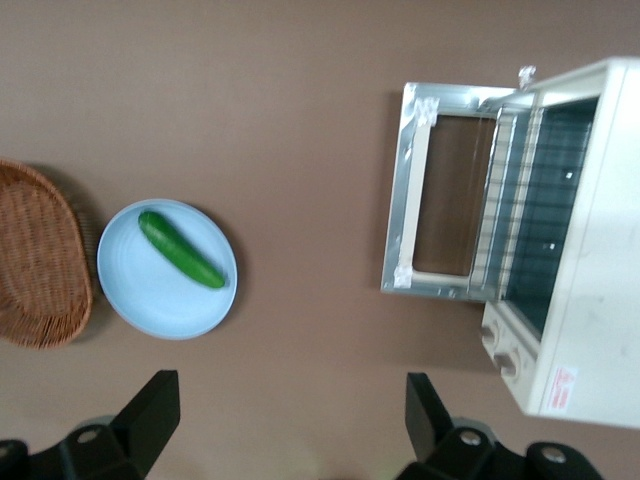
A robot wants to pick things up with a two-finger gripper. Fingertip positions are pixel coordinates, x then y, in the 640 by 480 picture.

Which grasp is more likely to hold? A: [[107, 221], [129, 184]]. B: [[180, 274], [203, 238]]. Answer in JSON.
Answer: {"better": "B", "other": "slips"}

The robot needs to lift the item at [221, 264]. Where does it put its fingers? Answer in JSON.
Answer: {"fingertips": [[99, 236], [130, 245]]}

